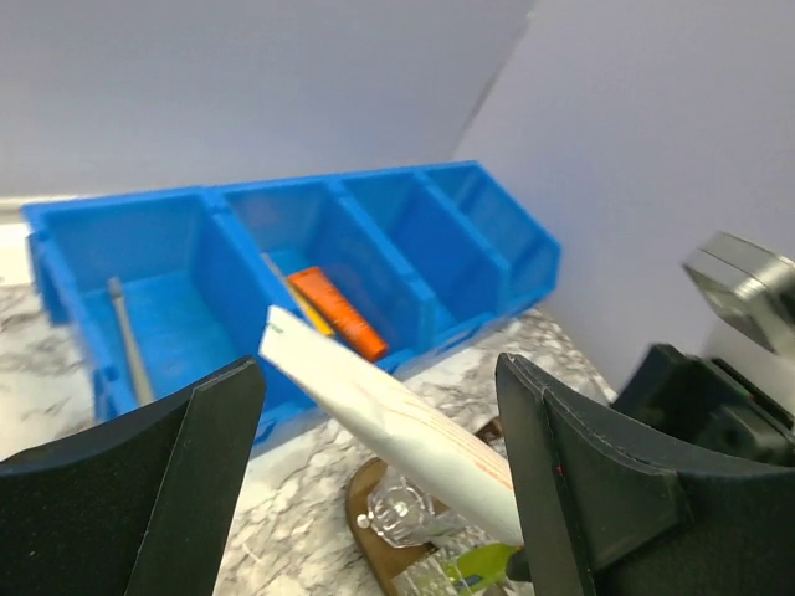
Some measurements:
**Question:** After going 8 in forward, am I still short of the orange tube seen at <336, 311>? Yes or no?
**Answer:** Yes

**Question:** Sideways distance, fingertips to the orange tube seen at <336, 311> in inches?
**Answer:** 2.7 in to the left

